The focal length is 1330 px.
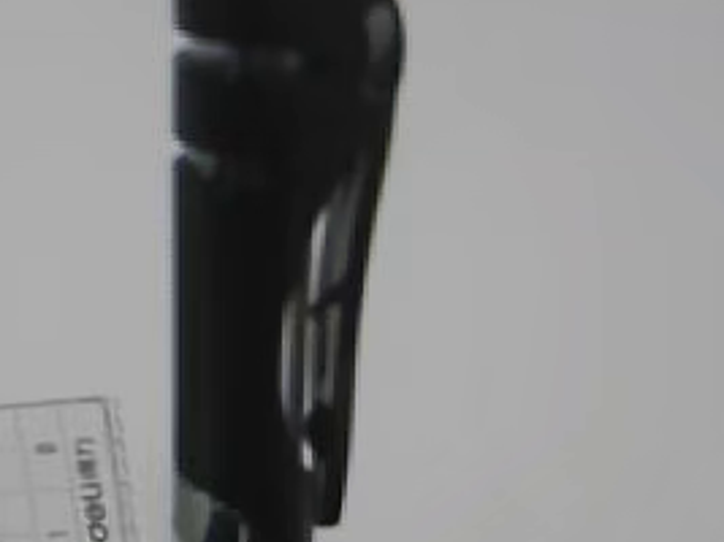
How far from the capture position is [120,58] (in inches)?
20.24

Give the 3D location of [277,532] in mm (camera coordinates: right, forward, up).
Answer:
(-6, 98, -20)

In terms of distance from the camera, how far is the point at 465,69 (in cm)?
53.3

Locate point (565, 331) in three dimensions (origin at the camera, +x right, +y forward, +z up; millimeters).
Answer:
(60, 402, -18)

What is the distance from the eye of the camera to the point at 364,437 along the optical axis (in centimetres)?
35.6

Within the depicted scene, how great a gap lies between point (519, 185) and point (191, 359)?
378 mm

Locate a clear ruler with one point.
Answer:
[12, 524]

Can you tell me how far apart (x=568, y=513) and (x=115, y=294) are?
14.9cm

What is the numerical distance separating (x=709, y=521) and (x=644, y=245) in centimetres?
12.3

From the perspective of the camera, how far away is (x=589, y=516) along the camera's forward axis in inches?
13.39

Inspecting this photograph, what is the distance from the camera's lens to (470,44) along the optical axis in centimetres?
55.1

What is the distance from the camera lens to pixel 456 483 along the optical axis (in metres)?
0.34

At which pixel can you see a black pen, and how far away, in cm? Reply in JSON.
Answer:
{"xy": [280, 280], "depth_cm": 9.1}

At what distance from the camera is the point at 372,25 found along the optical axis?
0.296 feet

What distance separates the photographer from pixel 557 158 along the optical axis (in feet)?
1.58
